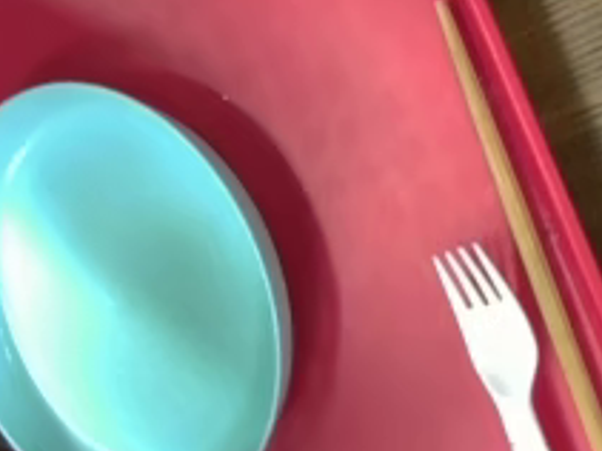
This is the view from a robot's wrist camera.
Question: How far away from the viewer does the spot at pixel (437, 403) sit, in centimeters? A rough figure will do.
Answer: Approx. 34 centimeters.

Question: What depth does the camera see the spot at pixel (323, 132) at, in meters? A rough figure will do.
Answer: Approx. 0.34 meters.

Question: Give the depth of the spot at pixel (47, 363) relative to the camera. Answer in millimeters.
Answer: Approx. 449 millimeters.

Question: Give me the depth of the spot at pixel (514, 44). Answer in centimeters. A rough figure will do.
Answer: Approx. 29 centimeters.

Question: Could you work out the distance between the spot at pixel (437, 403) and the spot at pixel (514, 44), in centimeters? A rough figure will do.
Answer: Approx. 13 centimeters.

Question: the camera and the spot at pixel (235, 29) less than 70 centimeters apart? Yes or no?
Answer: Yes.

